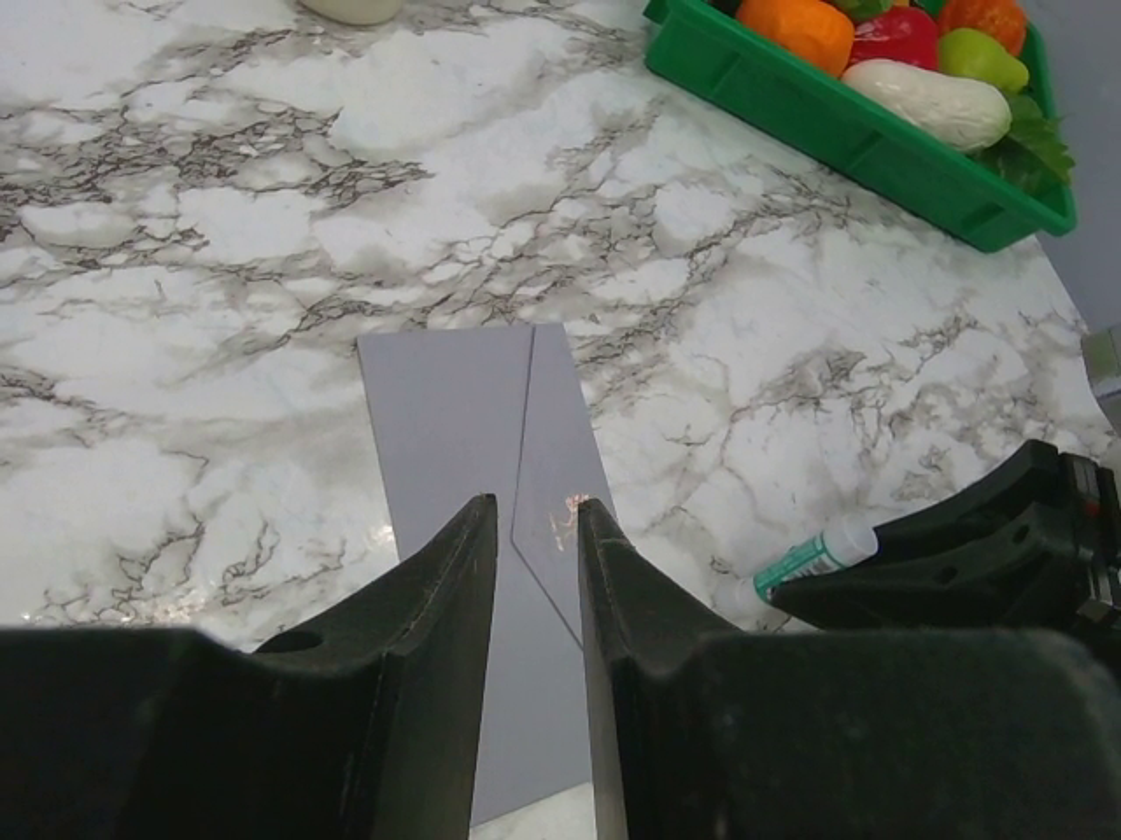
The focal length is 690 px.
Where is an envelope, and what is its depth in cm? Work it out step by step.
Location: (477, 410)
Endpoints: (462, 330), (562, 790)
Size in pixels = √((562 - 462)² + (790 - 330)²) = 471 px
True size ≈ 21.9 cm
Depth = focal length · true size / size in pixels = 690 · 21.9 / 471 = 32.1 cm
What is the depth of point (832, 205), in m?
0.51
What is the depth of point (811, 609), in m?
0.31
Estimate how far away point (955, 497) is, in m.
0.29
